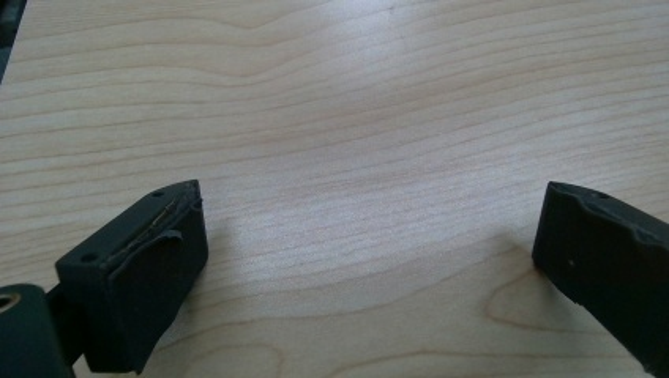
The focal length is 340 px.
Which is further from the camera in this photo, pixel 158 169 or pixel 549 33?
pixel 549 33

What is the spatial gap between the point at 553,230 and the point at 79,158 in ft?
0.456

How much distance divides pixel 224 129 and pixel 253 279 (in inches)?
2.02

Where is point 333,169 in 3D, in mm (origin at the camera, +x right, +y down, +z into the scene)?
(0, -6, 108)

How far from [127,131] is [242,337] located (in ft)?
0.259

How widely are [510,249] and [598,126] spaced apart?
57mm

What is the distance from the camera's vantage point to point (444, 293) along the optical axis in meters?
0.092

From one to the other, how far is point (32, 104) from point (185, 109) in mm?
55

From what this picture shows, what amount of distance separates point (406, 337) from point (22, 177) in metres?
0.126

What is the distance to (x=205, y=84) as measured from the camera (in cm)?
12.3

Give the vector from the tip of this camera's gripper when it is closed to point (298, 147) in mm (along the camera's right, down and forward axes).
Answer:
(-21, -16, 0)

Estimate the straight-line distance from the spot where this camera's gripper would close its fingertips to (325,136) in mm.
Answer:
23

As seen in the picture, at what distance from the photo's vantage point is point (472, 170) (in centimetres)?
10.7

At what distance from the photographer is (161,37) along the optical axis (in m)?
0.133

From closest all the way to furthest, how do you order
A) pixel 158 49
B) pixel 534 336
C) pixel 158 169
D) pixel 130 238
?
pixel 130 238 < pixel 534 336 < pixel 158 169 < pixel 158 49

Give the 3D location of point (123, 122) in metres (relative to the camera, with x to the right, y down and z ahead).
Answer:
(-0.072, -0.023, 0.116)

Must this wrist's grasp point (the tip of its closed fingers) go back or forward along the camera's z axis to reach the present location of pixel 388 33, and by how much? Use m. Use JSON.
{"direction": "forward", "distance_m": 0.021}

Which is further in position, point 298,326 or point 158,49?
point 158,49

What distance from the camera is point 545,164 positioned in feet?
0.354

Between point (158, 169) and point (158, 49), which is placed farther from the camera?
point (158, 49)

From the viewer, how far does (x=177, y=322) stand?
0.090 meters

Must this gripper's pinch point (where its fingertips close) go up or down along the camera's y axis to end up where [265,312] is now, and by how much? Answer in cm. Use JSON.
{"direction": "down", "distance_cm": 3.1}

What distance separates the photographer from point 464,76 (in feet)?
0.404

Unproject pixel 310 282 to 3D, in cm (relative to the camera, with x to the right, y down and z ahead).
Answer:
(-0.7, 2.6, 9.4)

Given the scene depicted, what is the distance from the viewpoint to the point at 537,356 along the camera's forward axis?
8.5 cm

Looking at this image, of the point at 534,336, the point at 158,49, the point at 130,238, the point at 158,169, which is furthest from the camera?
the point at 158,49

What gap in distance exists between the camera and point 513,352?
8.6 cm
